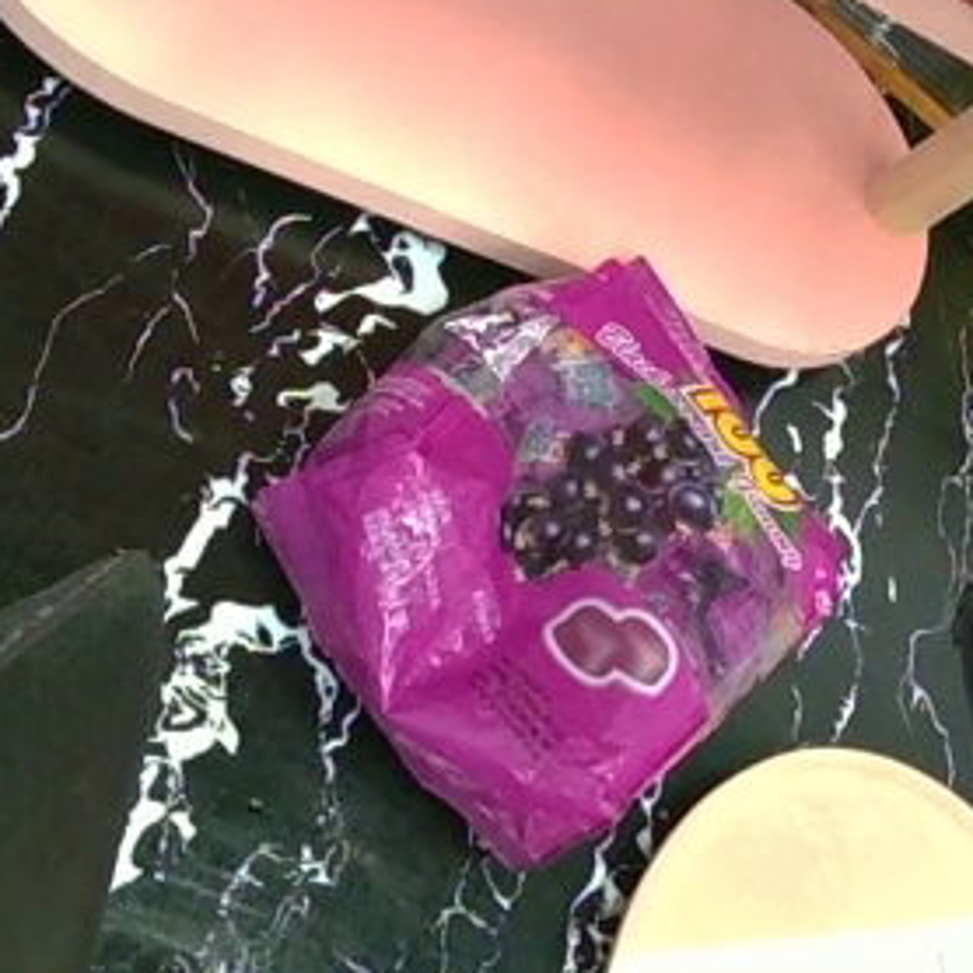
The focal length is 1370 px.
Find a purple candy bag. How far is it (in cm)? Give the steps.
Pixel: (551, 554)
Edge pixels: (410, 355), (695, 745)
Size in the image = sqrt((695 - 410)^2 + (745 - 355)^2) = 483 px
Actual size ≈ 13.7 cm
Distance = focal length * actual size / size in the image = 1370 * 13.7 / 483 = 38.9 cm
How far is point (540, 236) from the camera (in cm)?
46.2
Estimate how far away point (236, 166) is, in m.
0.442
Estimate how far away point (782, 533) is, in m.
0.409
